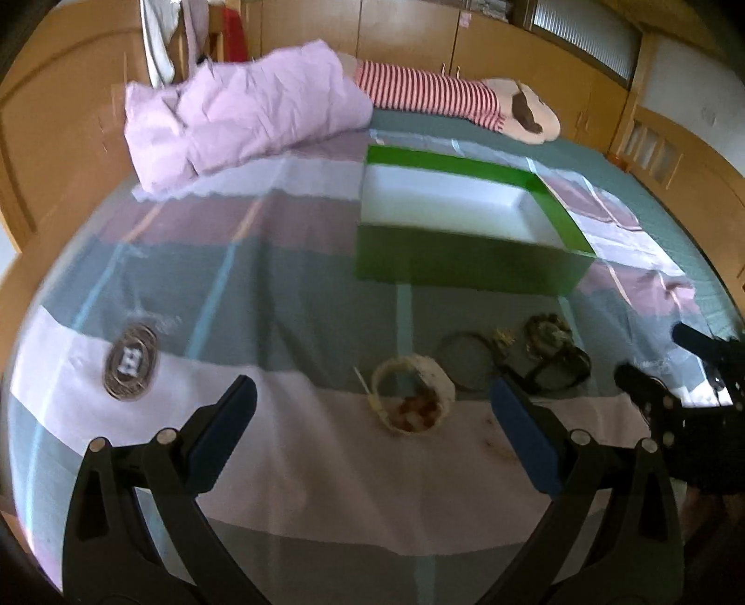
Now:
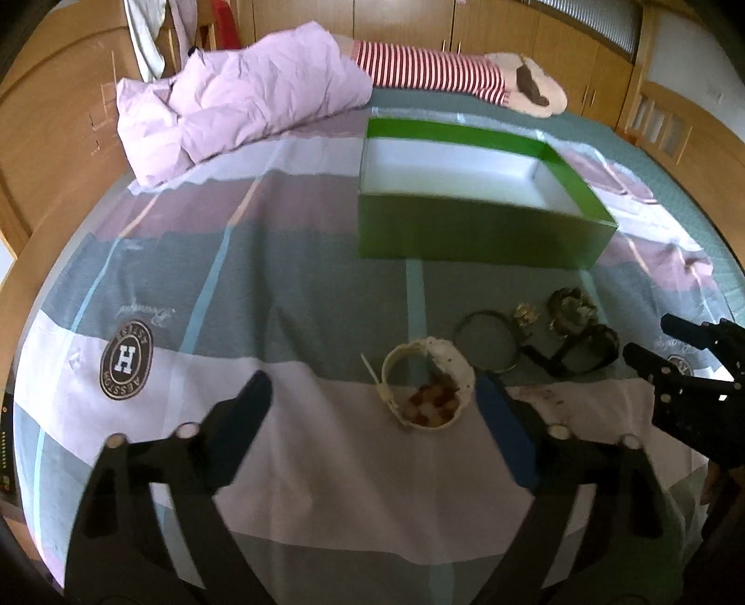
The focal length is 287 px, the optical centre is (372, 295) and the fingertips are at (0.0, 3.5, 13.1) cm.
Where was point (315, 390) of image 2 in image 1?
[312, 397]
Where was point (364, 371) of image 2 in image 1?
[357, 382]
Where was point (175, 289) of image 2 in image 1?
[180, 298]
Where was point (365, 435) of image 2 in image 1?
[356, 439]
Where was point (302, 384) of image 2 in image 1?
[301, 392]
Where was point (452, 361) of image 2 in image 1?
[435, 376]
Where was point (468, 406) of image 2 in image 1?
[448, 416]
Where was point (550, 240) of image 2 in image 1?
[532, 269]
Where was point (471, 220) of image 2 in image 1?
[460, 250]
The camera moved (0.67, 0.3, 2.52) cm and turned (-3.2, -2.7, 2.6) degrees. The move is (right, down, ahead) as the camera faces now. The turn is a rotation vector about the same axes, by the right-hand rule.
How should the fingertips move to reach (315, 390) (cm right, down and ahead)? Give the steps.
Same point in image 1: (312, 397)
Lens distortion: small
With the camera's turn undone = (312, 397) rotated by (3.2, 2.7, -2.6) degrees = (331, 381)
Disparity in x = 331 − 315 = 16 px
Pixels from centre = 331 − 372 = -41 px
Depth = (focal length × move right − pixels from centre × move ahead) / disparity = (287 × 0.67 − (-41) × 2.52) / 16 = (192.29 − (-103.32)) / 16 = 295.61 / 16 = 18.5 cm
Right of the camera ≈ -3.9 cm
Down from the camera ≈ 6.5 cm
Offset = (right, down, depth) − fingertips = (-3.9, 6.5, 18.5) − (0.0, 3.5, 13.1) = (-3.9, 3.0, 5.4) cm
Would the fingertips close on that exact spot? no
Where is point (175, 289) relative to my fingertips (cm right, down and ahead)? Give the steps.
Same point in image 1: (180, 298)
Lens distortion: too large to triangulate
Estimated depth ≈ 23.8 cm
Right of the camera ≈ -19.8 cm
Down from the camera ≈ -0.6 cm
Offset = (right, down, depth) − fingertips = (-19.8, -0.6, 23.8) − (0.0, 3.5, 13.1) = (-19.8, -4.1, 10.7) cm
Would the fingertips close on that exact spot? no
